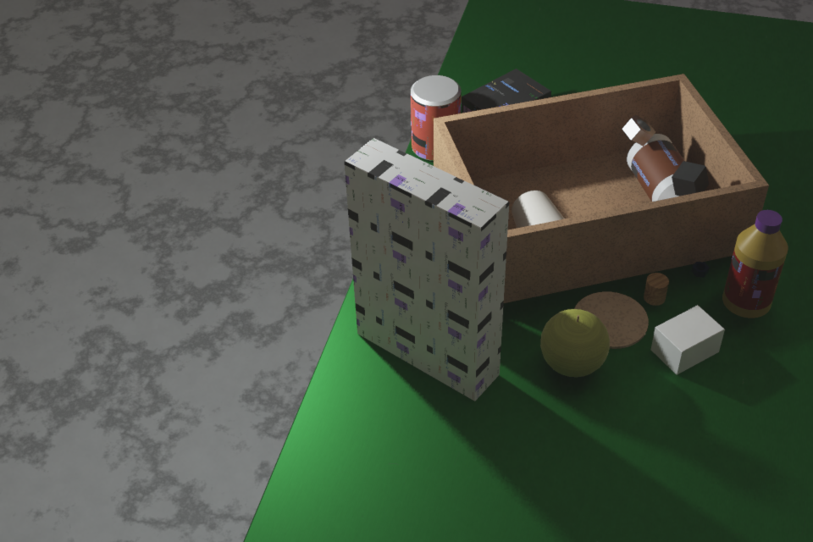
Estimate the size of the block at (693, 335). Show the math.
Real span: about 8.3 cm
Opposite edges: (657, 355), (717, 323)
Span in pixels = sqrt((717 - 657)^2 + (355 - 323)^2) = 68 px
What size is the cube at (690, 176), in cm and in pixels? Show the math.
Real span: about 4.4 cm
Opposite edges: (673, 180), (706, 173)
Span in pixels = sqrt((706 - 673)^2 + (180 - 173)^2) = 34 px
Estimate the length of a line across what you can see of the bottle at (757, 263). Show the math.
Real span: about 6.1 cm
Opposite edges: (733, 257), (782, 270)
Span in pixels = sqrt((782 - 733)^2 + (270 - 257)^2) = 51 px
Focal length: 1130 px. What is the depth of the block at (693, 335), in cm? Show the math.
Depth = focal length * real span / span in pixels = 1130 * 8.3 / 68 = 137.9 cm
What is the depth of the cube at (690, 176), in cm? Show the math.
Depth = focal length * real span / span in pixels = 1130 * 4.4 / 34 = 146.2 cm
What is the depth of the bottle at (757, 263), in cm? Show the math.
Depth = focal length * real span / span in pixels = 1130 * 6.1 / 51 = 135.2 cm
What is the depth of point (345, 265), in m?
2.858
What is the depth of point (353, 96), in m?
3.371
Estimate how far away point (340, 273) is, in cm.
283.9
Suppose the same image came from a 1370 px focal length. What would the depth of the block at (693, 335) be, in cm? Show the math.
Depth = focal length * real span / span in pixels = 1370 * 8.3 / 68 = 167.2 cm
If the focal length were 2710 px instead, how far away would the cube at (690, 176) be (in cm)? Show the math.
Depth = focal length * real span / span in pixels = 2710 * 4.4 / 34 = 350.7 cm
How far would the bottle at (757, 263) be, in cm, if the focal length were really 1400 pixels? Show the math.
Depth = focal length * real span / span in pixels = 1400 * 6.1 / 51 = 167.5 cm
